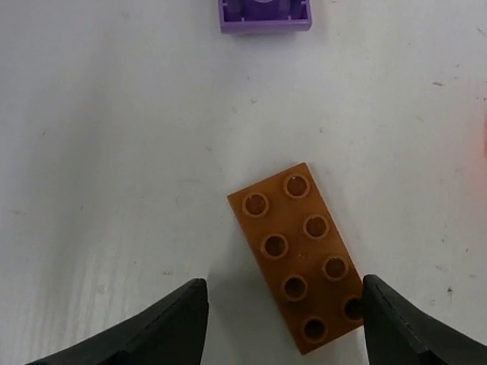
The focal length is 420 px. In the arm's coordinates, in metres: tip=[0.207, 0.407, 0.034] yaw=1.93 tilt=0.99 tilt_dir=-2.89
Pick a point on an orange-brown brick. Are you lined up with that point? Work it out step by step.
Orange-brown brick: at (303, 259)
Where the gripper would land, going straight down: (284, 287)
Offset right in the image ≈ 0.007 m
Offset up in the image ≈ 0.010 m
Image right, in the arm's axes = (cos(yaw), sin(yaw)) = (cos(1.93), sin(1.93)) = (-0.352, 0.936)
Image up, in the arm's axes = (-sin(yaw), cos(yaw)) = (-0.936, -0.352)
Move = offset right × image right + offset up × image up = 0.007 × (-0.352, 0.936) + 0.010 × (-0.936, -0.352) = (-0.012, 0.003) m
Goal = tip + move = (0.207, 0.407) + (-0.012, 0.003) = (0.195, 0.410) m
Distance to move = √((-0.012)² + 0.003²) = 0.012 m
Lined up (within 0.02 m)? 0.012 < 0.02, so yes
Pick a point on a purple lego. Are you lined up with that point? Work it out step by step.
Purple lego: at (258, 2)
Where the gripper would land, going straight down: (284, 287)
Offset right in the image ≈ -0.010 m
Offset up in the image ≈ 0.098 m
Image right, in the arm's axes = (cos(yaw), sin(yaw)) = (cos(1.93), sin(1.93)) = (-0.352, 0.936)
Image up, in the arm's axes = (-sin(yaw), cos(yaw)) = (-0.936, -0.352)
Move = offset right × image right + offset up × image up = -0.010 × (-0.352, 0.936) + 0.098 × (-0.936, -0.352) = (-0.088, -0.044) m
Goal = tip + move = (0.207, 0.407) + (-0.088, -0.044) = (0.119, 0.363) m
Distance to move = √((-0.088)² + (-0.044)²) = 0.098 m
Lined up (within 0.02 m)? 0.098 ≥ 0.02, so no
